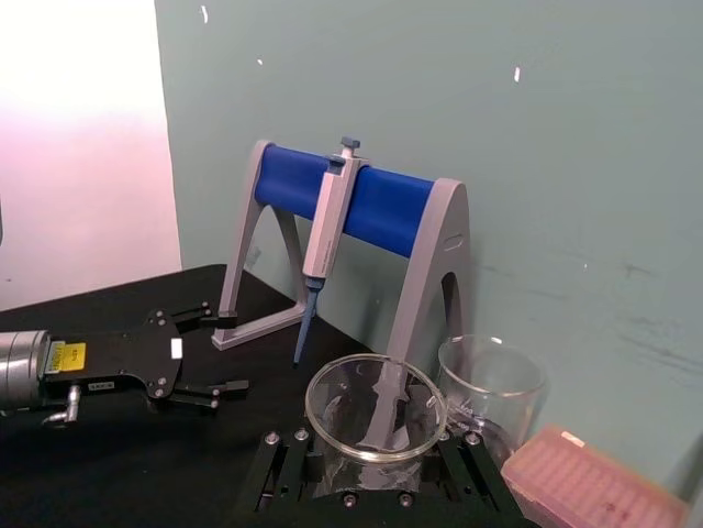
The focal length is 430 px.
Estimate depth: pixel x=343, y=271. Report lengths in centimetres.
62.7
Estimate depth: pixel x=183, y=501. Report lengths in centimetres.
37.1
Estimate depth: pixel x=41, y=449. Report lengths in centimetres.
41.4
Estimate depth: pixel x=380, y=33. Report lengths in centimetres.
48.1
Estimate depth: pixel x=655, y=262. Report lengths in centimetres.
33.2
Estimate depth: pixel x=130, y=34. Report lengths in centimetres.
87.9
